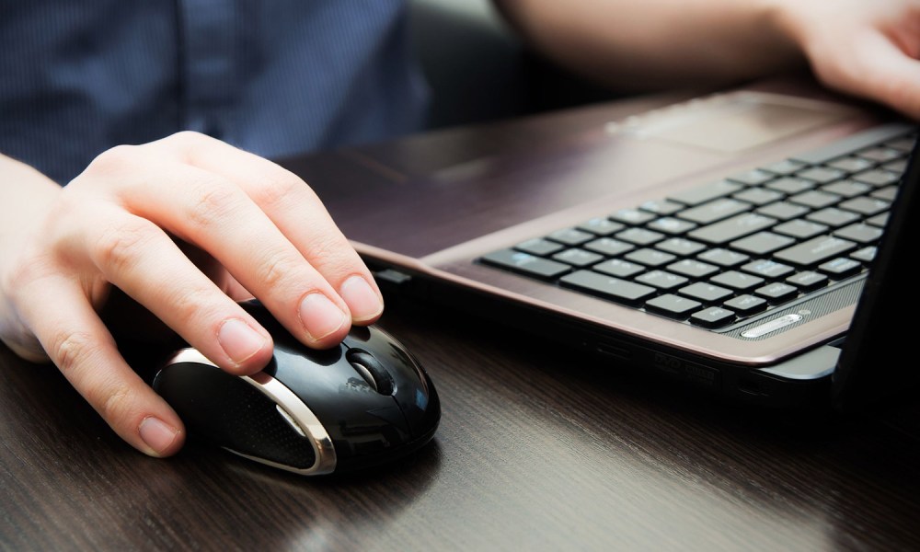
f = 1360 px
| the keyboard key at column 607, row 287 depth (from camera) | 47.2 cm |
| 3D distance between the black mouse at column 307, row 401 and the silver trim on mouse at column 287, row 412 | 0.7 cm |
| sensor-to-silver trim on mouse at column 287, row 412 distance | 40.9 cm |
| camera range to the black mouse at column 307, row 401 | 40.8 cm |
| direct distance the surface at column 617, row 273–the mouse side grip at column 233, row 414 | 14.6 cm |
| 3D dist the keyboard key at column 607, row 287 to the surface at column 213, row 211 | 13.6 cm |
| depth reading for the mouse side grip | 42.2 cm |
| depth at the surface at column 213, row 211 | 44.1 cm |
